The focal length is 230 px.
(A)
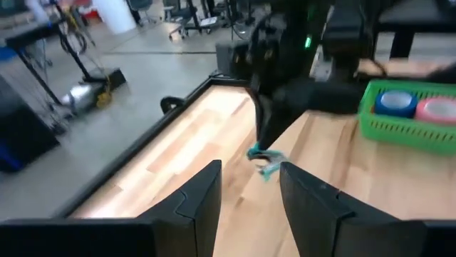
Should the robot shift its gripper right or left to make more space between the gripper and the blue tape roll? left
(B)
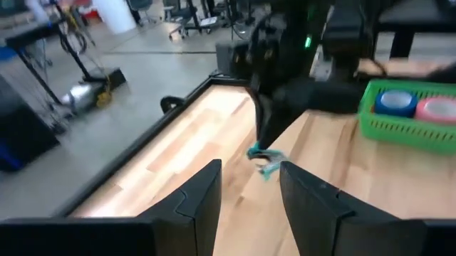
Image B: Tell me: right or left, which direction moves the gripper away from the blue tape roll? left
